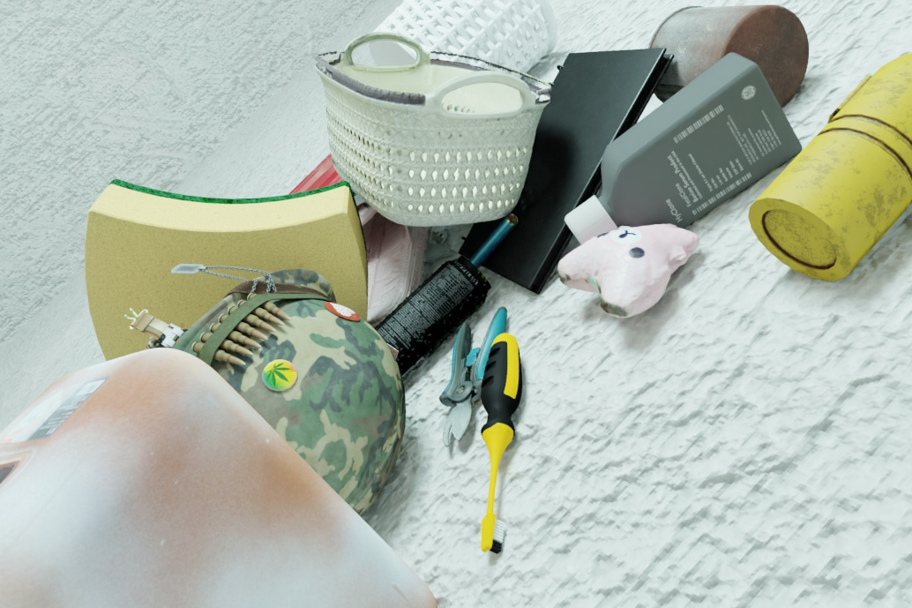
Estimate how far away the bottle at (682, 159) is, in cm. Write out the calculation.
Edges: (568, 229), (774, 96)
Actual size across the view ≈ 19.0 cm
Size in pixels = sqrt((774 - 568)^2 + (229 - 96)^2) = 245 px
Focal length ≈ 810 px
Depth = focal length * actual size / size in pixels = 810 * 19.0 / 245 = 62.8 cm
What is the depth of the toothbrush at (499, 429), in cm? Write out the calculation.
Edges: (500, 333), (499, 551)
Actual size across the view ≈ 15.5 cm
Size in pixels = sqrt((500 - 499)^2 + (551 - 333)^2) = 218 px
Depth = focal length * actual size / size in pixels = 810 * 15.5 / 218 = 57.6 cm
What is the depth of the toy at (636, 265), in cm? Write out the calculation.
Edges: (558, 263), (685, 263)
Actual size across the view ≈ 9.5 cm
Size in pixels = 685 - 558 = 127 px
Depth = focal length * actual size / size in pixels = 810 * 9.5 / 127 = 60.6 cm
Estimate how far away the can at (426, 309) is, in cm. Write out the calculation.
Edges: (393, 349), (479, 270)
Actual size across the view ≈ 10.7 cm
Size in pixels = sqrt((479 - 393)^2 + (349 - 270)^2) = 117 px
Depth = focal length * actual size / size in pixels = 810 * 10.7 / 117 = 74.1 cm
